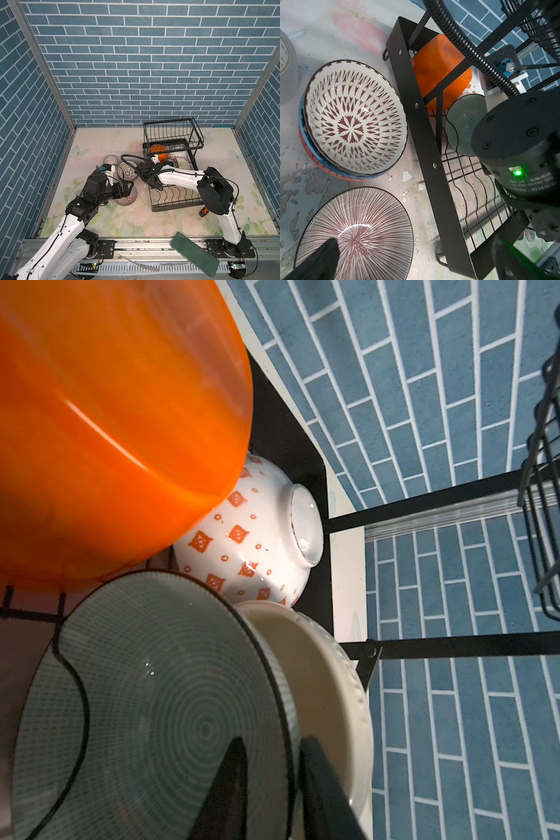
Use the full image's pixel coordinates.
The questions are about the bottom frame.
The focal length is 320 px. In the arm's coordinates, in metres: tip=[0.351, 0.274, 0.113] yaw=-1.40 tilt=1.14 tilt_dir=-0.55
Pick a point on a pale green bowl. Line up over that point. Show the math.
Pale green bowl: pixel (154, 717)
Going straight down, the gripper lands at: (138, 732)
Gap right in the picture ≈ 0.005 m
Gap up in the picture ≈ 0.005 m
Picture right, in the arm's axes = (cos(yaw), sin(yaw)) = (cos(-1.40), sin(-1.40)) = (0.170, -0.985)
Picture up, in the arm's axes = (-sin(yaw), cos(yaw)) = (0.985, 0.170)
Move = gap right · picture right + gap up · picture up = 0.005 · (0.170, -0.985) + 0.005 · (0.985, 0.170) = (0.006, -0.004) m
Goal = tip + move = (0.351, 0.274) + (0.006, -0.004) = (0.357, 0.270) m
Distance to move = √(0.006² + (-0.004)²) = 0.007 m
Lined up before moving (within 0.02 m)? 0.007 < 0.02, so yes
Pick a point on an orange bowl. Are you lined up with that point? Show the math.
Orange bowl: pixel (9, 425)
Going straight down, the gripper lands at: (138, 732)
Gap right in the picture ≈ -0.072 m
Gap up in the picture ≈ 0.064 m
Picture right, in the arm's axes = (cos(yaw), sin(yaw)) = (cos(-1.40), sin(-1.40)) = (0.170, -0.985)
Picture up, in the arm's axes = (-sin(yaw), cos(yaw)) = (0.985, 0.170)
Move = gap right · picture right + gap up · picture up = -0.072 · (0.170, -0.985) + 0.064 · (0.985, 0.170) = (0.051, 0.082) m
Goal = tip + move = (0.351, 0.274) + (0.051, 0.082) = (0.402, 0.356) m
Distance to move = √(0.051² + 0.082²) = 0.097 m
Lined up (within 0.02 m)? 0.097 ≥ 0.02, so no
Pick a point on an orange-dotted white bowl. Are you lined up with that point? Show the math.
Orange-dotted white bowl: pixel (246, 541)
Going straight down, the gripper lands at: (138, 732)
Gap right in the picture ≈ 0.039 m
Gap up in the picture ≈ 0.086 m
Picture right, in the arm's axes = (cos(yaw), sin(yaw)) = (cos(-1.40), sin(-1.40)) = (0.170, -0.985)
Picture up, in the arm's axes = (-sin(yaw), cos(yaw)) = (0.985, 0.170)
Move = gap right · picture right + gap up · picture up = 0.039 · (0.170, -0.985) + 0.086 · (0.985, 0.170) = (0.091, -0.024) m
Goal = tip + move = (0.351, 0.274) + (0.091, -0.024) = (0.442, 0.250) m
Distance to move = √(0.091² + (-0.024)²) = 0.094 m
Lined up (within 0.02 m)? 0.094 ≥ 0.02, so no
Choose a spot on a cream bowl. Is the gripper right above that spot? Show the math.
Cream bowl: pixel (318, 692)
Going straight down, the gripper lands at: (138, 732)
Gap right in the picture ≈ 0.035 m
Gap up in the picture ≈ 0.015 m
Picture right, in the arm's axes = (cos(yaw), sin(yaw)) = (cos(-1.40), sin(-1.40)) = (0.170, -0.985)
Picture up, in the arm's axes = (-sin(yaw), cos(yaw)) = (0.985, 0.170)
Move = gap right · picture right + gap up · picture up = 0.035 · (0.170, -0.985) + 0.015 · (0.985, 0.170) = (0.021, -0.032) m
Goal = tip + move = (0.351, 0.274) + (0.021, -0.032) = (0.372, 0.242) m
Distance to move = √(0.021² + (-0.032)²) = 0.038 m
Lined up (within 0.02 m)? 0.038 ≥ 0.02, so no
